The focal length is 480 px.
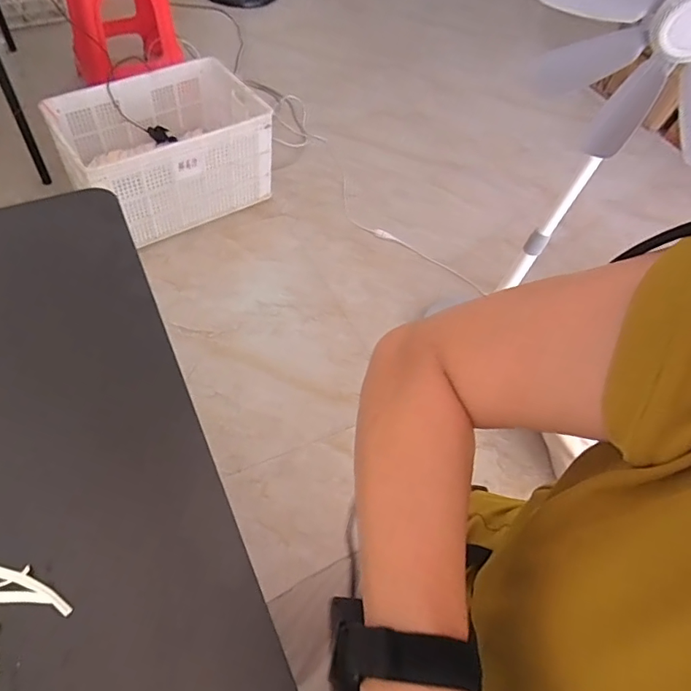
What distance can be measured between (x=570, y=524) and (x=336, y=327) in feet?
3.986

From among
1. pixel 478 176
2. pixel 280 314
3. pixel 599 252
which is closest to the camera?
pixel 280 314

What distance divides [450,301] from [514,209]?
0.540 metres

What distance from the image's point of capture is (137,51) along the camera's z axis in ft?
7.244

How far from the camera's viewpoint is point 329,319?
146.4 centimetres

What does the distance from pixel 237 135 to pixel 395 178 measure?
26.12 inches

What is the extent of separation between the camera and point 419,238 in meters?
1.726

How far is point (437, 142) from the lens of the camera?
1987 mm

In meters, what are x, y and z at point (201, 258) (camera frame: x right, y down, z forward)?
(-0.489, -0.289, 1.538)

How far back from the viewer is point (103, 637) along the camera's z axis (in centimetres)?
29.8

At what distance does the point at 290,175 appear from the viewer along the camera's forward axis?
176.4 cm

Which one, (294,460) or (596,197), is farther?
(596,197)

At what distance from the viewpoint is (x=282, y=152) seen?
1.835m

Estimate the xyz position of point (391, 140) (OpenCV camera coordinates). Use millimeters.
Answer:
(155, -810, 1974)

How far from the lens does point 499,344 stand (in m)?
0.271

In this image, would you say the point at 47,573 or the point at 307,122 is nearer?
the point at 47,573

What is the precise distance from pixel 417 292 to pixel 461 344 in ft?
4.185

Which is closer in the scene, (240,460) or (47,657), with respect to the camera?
(47,657)

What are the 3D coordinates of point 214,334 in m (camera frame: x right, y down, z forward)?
(-0.403, -0.035, 1.387)

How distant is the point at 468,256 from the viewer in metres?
1.708

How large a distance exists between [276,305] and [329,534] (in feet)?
2.269

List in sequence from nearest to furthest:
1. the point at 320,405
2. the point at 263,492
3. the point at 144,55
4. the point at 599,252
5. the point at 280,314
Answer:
the point at 263,492 < the point at 320,405 < the point at 280,314 < the point at 599,252 < the point at 144,55

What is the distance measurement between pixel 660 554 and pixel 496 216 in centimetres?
175.6
